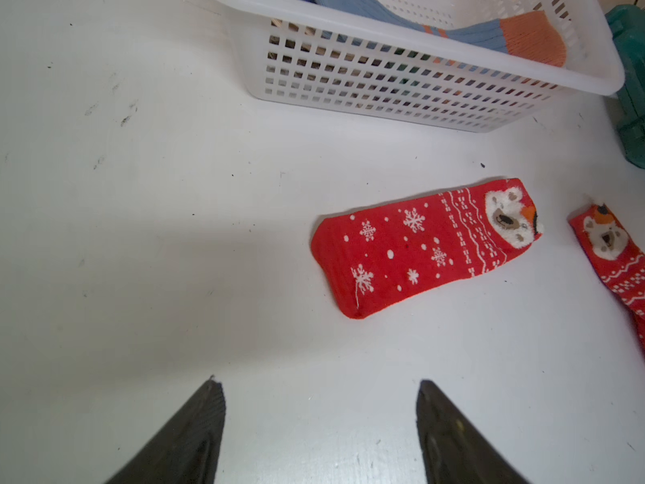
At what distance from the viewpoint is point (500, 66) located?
0.186 m

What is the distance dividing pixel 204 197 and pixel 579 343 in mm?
371

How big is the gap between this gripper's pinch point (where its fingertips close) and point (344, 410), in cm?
11.8

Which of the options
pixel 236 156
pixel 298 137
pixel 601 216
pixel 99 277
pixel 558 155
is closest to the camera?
pixel 99 277

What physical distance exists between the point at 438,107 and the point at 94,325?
0.317m

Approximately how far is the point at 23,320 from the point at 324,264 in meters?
0.191

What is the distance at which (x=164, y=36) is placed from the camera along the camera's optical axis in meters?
0.240

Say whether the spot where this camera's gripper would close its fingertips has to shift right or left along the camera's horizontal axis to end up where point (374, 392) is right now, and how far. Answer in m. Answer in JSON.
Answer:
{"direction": "right", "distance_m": 0.040}

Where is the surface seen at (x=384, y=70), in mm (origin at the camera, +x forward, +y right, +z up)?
(203, 47, 121)

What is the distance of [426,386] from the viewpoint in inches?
3.53

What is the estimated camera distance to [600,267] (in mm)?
296

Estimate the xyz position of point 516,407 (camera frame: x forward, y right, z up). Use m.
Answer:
(0.231, 0.164, -0.131)

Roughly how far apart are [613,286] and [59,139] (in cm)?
52.4

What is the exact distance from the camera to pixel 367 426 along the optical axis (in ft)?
0.640

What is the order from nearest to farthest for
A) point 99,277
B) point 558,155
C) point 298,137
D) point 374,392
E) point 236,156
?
point 99,277
point 374,392
point 236,156
point 298,137
point 558,155

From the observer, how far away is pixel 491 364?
23.7 cm

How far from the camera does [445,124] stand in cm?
29.2

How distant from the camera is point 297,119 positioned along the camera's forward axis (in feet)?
0.831

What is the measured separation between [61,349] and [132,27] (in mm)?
248

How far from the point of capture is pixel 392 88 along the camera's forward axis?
225mm

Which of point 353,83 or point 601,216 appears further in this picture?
point 601,216

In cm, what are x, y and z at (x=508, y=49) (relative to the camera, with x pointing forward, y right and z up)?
(27.4, 18.9, 18.3)

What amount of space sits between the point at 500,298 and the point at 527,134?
211 millimetres

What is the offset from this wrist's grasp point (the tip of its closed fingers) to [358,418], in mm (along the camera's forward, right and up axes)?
(99, 26, -69)

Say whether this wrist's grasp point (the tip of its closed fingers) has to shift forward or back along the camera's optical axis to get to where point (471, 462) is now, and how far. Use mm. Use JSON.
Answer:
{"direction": "back", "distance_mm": 33}

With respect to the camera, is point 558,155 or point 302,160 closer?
point 302,160

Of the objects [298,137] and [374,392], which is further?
[298,137]
